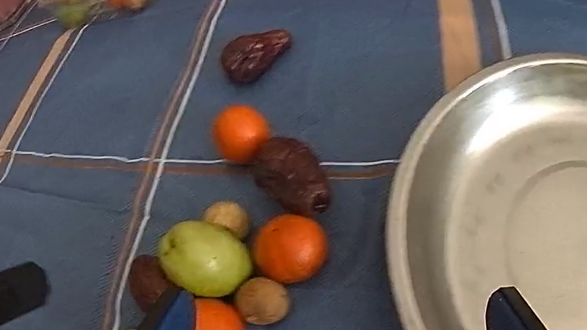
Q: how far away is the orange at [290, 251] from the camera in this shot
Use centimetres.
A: 19 centimetres.
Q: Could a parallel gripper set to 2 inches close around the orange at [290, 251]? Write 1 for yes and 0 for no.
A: 1
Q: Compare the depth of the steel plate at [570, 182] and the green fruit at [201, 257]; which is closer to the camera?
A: The green fruit.
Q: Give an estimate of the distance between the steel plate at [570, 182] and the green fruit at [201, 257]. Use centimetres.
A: 21 centimetres.
